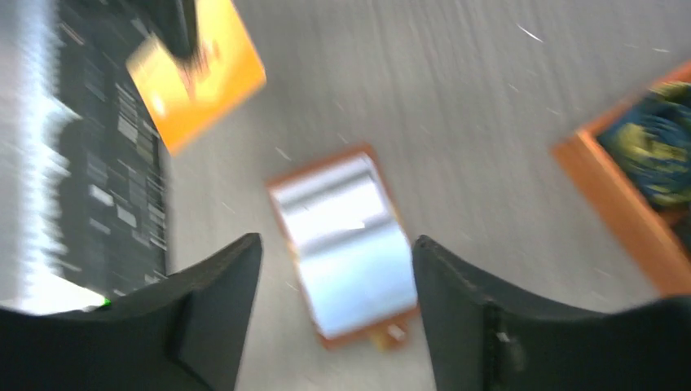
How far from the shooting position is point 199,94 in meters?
0.178

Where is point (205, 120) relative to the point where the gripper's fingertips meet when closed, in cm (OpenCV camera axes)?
(-6.7, -5.9, 3.1)

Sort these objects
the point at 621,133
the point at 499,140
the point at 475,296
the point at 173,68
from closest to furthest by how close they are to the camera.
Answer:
the point at 475,296 < the point at 173,68 < the point at 621,133 < the point at 499,140

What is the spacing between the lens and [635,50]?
1.120 feet

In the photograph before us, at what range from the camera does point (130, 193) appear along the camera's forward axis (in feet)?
1.077

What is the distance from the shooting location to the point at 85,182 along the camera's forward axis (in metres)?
0.329

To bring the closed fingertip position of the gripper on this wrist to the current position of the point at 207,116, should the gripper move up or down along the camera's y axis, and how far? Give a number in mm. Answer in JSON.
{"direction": "up", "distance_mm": 60}

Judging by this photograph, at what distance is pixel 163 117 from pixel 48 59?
270 millimetres

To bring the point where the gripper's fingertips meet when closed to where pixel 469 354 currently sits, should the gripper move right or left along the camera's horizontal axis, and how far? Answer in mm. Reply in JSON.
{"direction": "right", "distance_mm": 33}

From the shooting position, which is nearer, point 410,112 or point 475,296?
point 475,296

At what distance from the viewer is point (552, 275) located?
1.005 ft

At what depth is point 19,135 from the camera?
0.337m

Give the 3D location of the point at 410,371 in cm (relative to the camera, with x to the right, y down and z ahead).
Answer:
(5.8, 14.5, 29.6)

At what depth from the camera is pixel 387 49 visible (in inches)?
13.70

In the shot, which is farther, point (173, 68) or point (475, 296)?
point (173, 68)

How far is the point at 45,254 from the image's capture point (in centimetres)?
31.7

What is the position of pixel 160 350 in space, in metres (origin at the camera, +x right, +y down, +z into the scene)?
(-0.034, 0.029, 0.067)

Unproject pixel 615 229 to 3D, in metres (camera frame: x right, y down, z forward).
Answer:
(0.233, 0.025, 0.296)

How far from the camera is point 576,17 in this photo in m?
0.349

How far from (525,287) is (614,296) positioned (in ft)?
0.252

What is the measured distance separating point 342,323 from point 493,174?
0.623 feet

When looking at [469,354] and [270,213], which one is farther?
[270,213]

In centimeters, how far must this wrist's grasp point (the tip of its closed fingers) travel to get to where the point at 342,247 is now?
15.6

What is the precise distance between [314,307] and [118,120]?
261 mm

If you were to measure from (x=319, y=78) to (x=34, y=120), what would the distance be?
28.0 centimetres

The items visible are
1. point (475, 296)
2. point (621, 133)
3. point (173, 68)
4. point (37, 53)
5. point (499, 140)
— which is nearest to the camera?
point (475, 296)

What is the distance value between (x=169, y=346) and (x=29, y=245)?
35.3 cm
